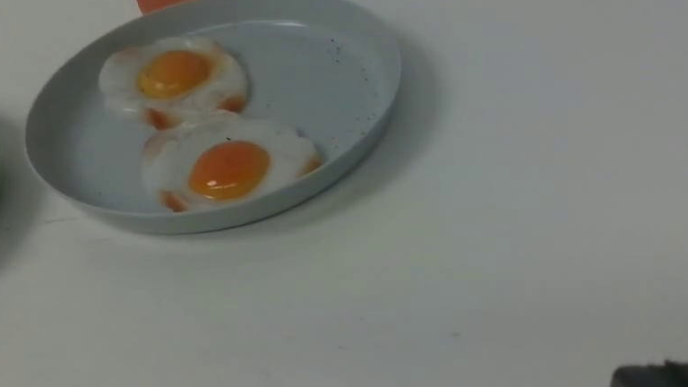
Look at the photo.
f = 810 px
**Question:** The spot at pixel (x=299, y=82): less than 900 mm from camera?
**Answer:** Yes.

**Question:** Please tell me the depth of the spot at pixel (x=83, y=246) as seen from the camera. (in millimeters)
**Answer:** 357

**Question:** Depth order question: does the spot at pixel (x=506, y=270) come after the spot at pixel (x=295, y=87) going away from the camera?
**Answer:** No.

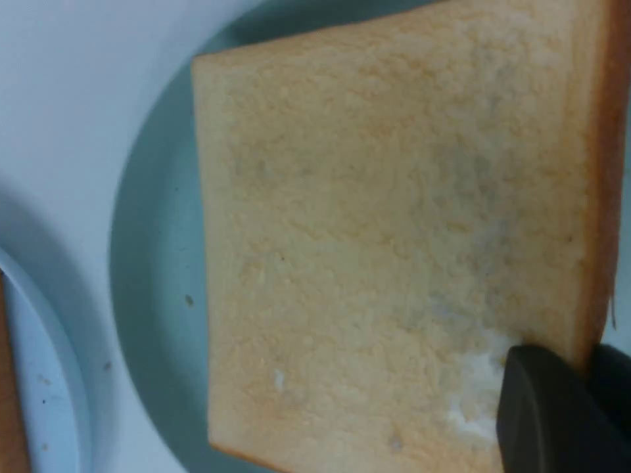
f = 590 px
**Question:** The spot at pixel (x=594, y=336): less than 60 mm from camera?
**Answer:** No.

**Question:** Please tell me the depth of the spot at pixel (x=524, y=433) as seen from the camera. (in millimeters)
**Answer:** 99

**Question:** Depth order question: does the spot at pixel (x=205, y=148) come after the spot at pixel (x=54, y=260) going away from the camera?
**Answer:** No.

